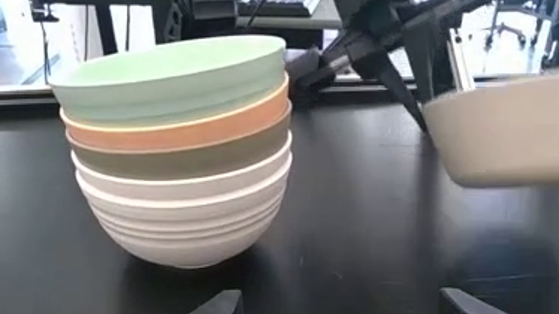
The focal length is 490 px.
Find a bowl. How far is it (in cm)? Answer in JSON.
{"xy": [186, 81], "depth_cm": 26.3}
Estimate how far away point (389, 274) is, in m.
0.366
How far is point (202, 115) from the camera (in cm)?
27.8
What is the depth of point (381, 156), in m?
0.559
